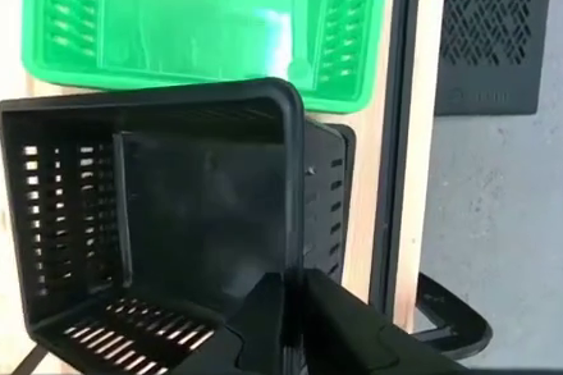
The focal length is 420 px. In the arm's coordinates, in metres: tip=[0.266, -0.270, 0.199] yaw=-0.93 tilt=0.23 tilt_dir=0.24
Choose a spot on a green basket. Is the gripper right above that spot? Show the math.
Green basket: pixel (149, 32)
Spot straight below the gripper: (236, 201)
Error right in the picture ≈ -0.059 m
Error up in the picture ≈ 0.115 m
Picture right, in the arm's axes = (cos(yaw), sin(yaw)) = (cos(-0.93), sin(-0.93)) = (0.598, -0.802)
Picture up, in the arm's axes = (-sin(yaw), cos(yaw)) = (0.802, 0.598)
Move = error right × picture right + error up × picture up = -0.059 × (0.598, -0.802) + 0.115 × (0.802, 0.598) = (0.057, 0.116) m
Goal = tip + move = (0.266, -0.270) + (0.057, 0.116) = (0.323, -0.154) m
Distance to move = √(0.057² + 0.116²) = 0.129 m
Lined up (within 0.02 m)? 0.129 ≥ 0.02, so no
